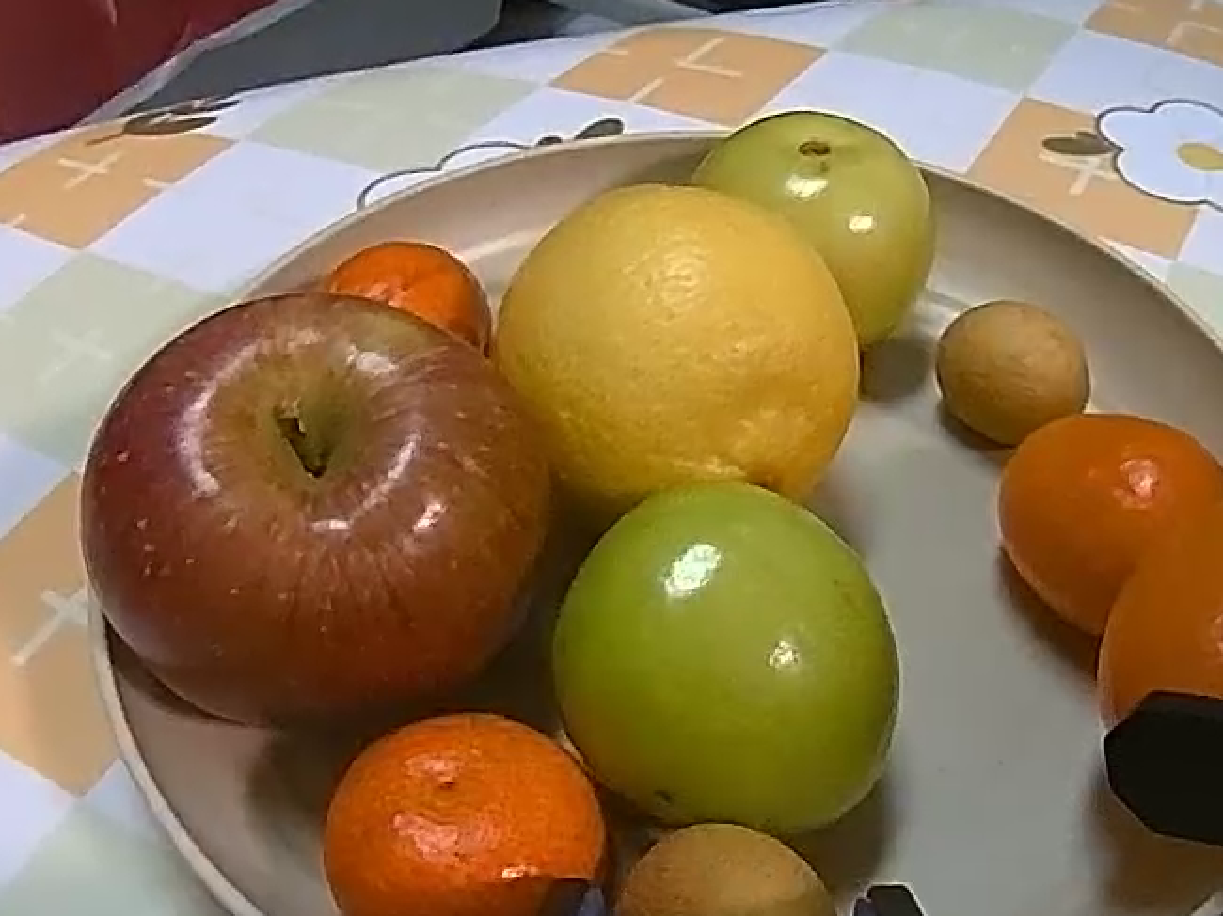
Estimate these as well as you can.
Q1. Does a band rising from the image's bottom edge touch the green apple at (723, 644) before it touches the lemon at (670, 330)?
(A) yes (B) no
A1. (A)

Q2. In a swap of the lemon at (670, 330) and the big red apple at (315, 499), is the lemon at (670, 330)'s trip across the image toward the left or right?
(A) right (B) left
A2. (B)

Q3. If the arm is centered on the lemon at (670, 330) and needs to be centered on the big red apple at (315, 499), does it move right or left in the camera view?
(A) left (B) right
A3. (A)

